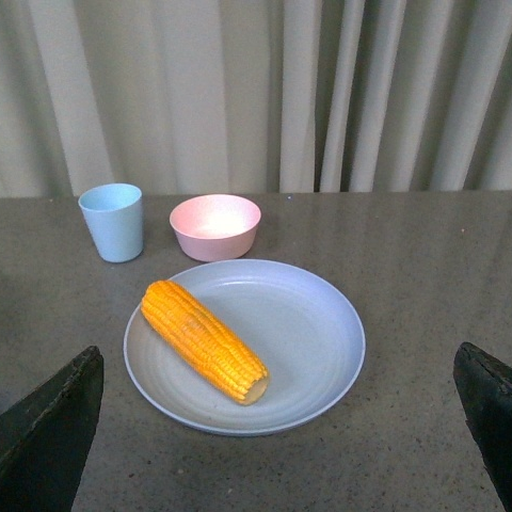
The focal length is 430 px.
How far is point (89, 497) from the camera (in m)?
0.30
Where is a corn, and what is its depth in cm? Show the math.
Location: (203, 340)
Opposite edges: (185, 360), (222, 323)
Size in the image = √((222 - 185)² + (360 - 323)²) = 52 px
Physical size ≈ 4.6 cm
Depth = focal length · physical size / size in the image = 430 · 4.6 / 52 = 38.0 cm
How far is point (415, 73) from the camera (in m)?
0.62
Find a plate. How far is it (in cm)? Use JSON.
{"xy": [288, 314], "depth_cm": 45.6}
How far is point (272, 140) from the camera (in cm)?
68.7
